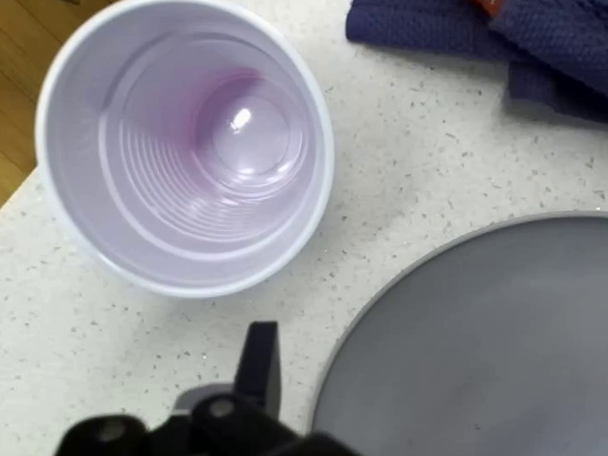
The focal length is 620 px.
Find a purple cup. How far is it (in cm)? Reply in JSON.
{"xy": [184, 143], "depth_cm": 29.2}
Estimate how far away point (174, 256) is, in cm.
22.6
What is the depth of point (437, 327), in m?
0.320
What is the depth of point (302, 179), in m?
0.281
